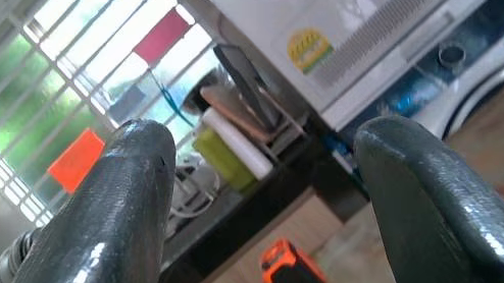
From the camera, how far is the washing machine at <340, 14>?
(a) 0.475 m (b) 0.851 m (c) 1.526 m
(b)
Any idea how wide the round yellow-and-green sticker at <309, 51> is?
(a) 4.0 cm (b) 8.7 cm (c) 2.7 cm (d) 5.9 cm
(b)
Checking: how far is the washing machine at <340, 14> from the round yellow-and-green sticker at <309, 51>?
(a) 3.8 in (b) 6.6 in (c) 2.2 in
(a)
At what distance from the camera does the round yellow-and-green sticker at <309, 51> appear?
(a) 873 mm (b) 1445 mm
(a)
